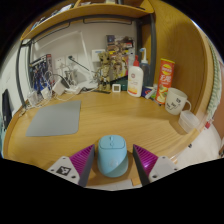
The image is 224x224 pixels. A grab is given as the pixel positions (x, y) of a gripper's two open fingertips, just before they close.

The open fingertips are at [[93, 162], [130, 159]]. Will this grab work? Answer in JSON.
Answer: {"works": true}

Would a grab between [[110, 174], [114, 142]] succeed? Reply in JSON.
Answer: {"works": false, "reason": "too_narrow"}

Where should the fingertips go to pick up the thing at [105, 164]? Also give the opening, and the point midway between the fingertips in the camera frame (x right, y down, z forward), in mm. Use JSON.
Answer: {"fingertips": [[93, 155], [131, 154]], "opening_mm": 85, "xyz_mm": [0, 98, 177]}

